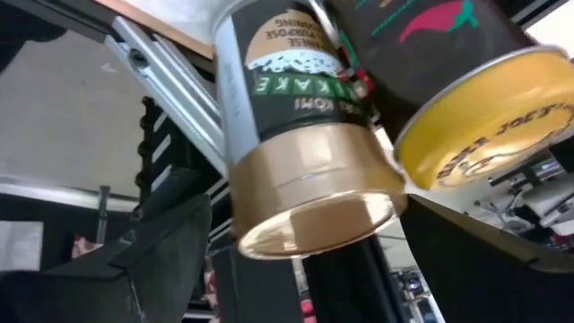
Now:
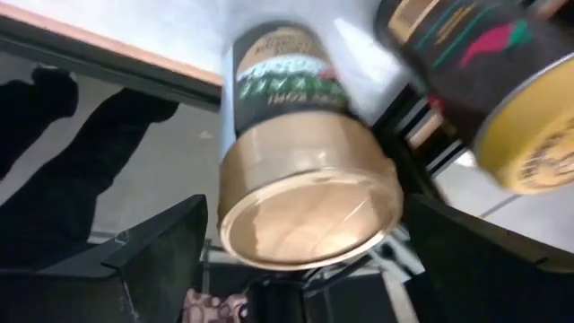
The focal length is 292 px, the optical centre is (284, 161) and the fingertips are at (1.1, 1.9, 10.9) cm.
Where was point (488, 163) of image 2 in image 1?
[406, 161]
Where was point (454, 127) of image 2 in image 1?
[378, 112]
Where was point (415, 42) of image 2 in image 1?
[356, 1]
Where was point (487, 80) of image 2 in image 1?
[424, 65]
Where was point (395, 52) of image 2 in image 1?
[324, 6]
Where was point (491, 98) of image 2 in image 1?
[424, 89]
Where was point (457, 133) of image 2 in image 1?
[381, 119]
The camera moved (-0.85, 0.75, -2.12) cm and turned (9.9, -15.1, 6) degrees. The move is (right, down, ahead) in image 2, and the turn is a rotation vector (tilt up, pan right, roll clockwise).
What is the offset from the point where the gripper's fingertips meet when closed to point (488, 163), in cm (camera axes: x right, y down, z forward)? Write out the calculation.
Same point in image 1: (406, 161)
Lens distortion: small
Corrected for the turn = (406, 161) rotated by (-9.9, 15.1, -6) degrees = (515, 197)
Disparity in y = 197 - 163 = 34 px
Pixels from centre = 197 - 161 = 36 px
Depth = (focal length * move down - pixels from centre * move ahead) / disparity = (292 * 0.75 - 36 * (-2.12)) / 34 = (219 - (-76.32)) / 34 = 295.32 / 34 = 8.7 cm
Right of the camera = (x - centre x) * depth / focal length = (488 - 284) * 8.7 / 292 = 6.1 cm
Down from the camera = (y - centre y) * depth / focal length = (163 - 161) * 8.7 / 292 = 0.1 cm
From the fingertips = (right, down, depth) - fingertips = (6.1, 0.1, 8.7) - (1.1, 1.9, 10.9) = (5.0, -1.8, -2.2) cm
Between the fingers? no
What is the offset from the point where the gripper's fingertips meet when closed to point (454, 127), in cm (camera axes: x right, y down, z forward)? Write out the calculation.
Same point in image 1: (378, 112)
Lens distortion: small
Corrected for the turn = (378, 112) rotated by (-9.9, 15.1, -6) degrees = (467, 145)
Disparity in y = 145 - 127 = 18 px
Pixels from centre = 145 - 161 = -16 px
Depth = (focal length * move down - pixels from centre * move ahead) / disparity = (292 * 0.75 - (-16) * (-2.12)) / 18 = (219 - 33.92) / 18 = 185.08 / 18 = 10.3 cm
Right of the camera = (x - centre x) * depth / focal length = (454 - 284) * 10.3 / 292 = 6.0 cm
Down from the camera = (y - centre y) * depth / focal length = (127 - 161) * 10.3 / 292 = -1.2 cm
From the fingertips = (right, down, depth) - fingertips = (6.0, -1.2, 10.3) - (1.1, 1.9, 10.9) = (4.9, -3.1, -0.6) cm
Between the fingers? no
